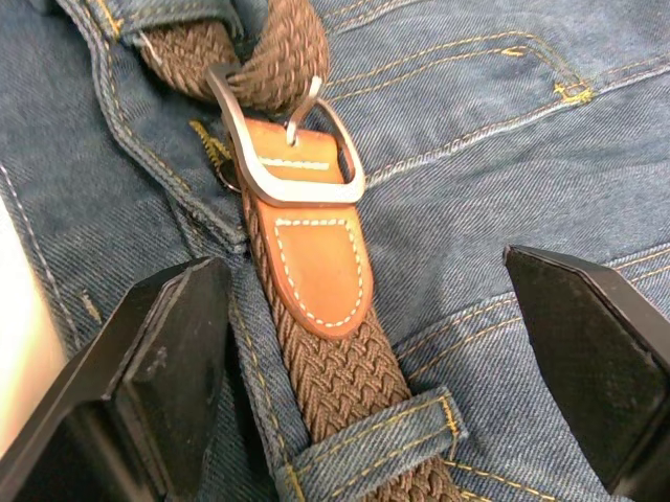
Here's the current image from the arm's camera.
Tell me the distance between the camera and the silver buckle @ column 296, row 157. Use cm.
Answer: 11.0 cm
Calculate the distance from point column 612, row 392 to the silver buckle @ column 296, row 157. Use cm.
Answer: 8.5 cm
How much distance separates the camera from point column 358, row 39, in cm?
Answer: 15.4 cm
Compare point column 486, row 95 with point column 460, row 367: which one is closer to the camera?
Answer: point column 460, row 367
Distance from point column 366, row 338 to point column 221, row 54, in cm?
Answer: 8.8 cm
